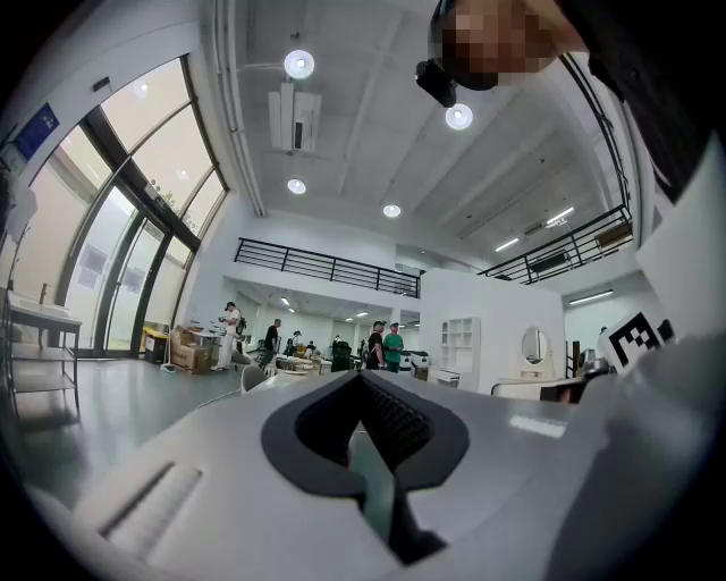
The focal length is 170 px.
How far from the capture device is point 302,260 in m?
5.12

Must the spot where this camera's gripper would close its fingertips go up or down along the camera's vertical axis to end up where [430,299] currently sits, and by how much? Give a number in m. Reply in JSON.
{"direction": "down", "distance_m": 0.355}

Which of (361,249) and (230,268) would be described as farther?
(361,249)

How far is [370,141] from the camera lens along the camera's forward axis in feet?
12.81

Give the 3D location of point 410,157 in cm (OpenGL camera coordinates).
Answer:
(163.3, 392.1, -432.8)

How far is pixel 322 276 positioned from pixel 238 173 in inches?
149.55

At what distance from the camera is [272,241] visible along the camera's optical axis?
502.6cm

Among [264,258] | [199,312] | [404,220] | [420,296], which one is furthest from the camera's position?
[404,220]

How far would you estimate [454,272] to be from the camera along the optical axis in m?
4.28

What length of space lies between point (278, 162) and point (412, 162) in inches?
160.65

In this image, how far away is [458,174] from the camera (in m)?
4.54

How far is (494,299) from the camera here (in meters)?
3.04

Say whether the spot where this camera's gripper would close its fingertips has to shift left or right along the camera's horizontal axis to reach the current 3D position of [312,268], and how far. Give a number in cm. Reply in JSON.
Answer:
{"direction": "left", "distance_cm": 136.3}

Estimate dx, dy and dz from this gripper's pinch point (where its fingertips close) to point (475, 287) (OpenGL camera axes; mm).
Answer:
(2802, 13, -3418)

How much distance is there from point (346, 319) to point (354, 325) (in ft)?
1.71

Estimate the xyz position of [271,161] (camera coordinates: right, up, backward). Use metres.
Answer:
(-2.521, 3.711, -4.105)

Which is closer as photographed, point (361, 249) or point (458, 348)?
point (458, 348)

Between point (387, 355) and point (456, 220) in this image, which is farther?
point (456, 220)

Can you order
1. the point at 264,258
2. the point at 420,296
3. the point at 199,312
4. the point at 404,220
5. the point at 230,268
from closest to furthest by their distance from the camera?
the point at 199,312 < the point at 230,268 < the point at 264,258 < the point at 420,296 < the point at 404,220

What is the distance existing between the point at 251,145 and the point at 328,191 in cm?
291.9

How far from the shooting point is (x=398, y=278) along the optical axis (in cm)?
591.8

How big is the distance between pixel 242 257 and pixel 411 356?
18.565ft

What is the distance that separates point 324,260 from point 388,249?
245.7 centimetres

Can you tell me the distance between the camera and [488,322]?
9.989 ft

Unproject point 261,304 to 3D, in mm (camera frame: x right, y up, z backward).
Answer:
(-4260, -845, -7063)

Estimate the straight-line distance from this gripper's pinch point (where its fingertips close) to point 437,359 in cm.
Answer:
492.0

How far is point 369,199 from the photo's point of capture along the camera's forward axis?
5.95 metres
